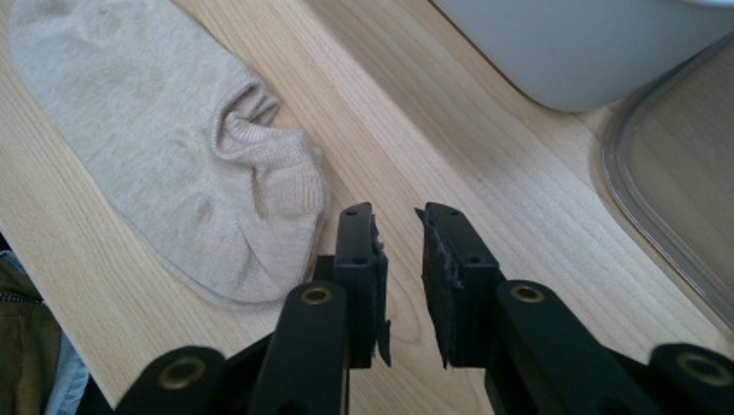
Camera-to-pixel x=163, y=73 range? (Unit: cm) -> 17.7cm
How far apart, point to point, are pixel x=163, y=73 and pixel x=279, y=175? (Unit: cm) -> 7.7cm
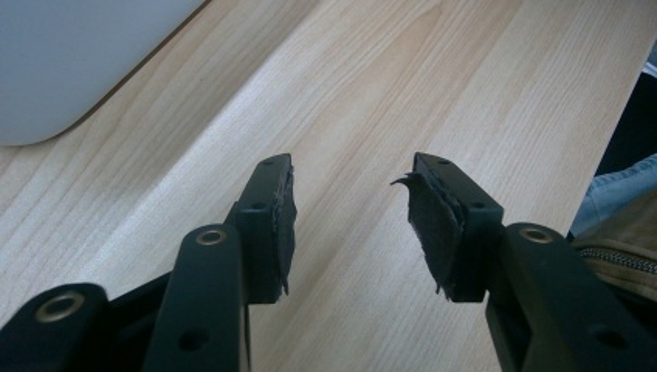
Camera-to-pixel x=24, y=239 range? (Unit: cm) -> 13.7cm
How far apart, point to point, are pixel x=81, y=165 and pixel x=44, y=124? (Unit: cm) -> 2.1cm
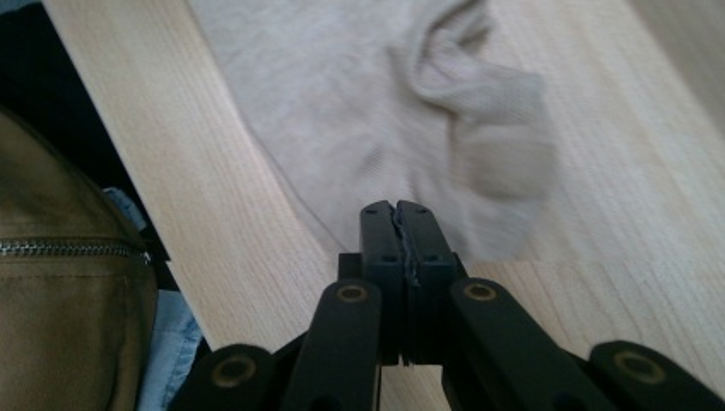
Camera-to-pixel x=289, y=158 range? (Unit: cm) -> 12.7cm
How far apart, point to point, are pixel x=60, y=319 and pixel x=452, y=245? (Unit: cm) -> 17.0cm
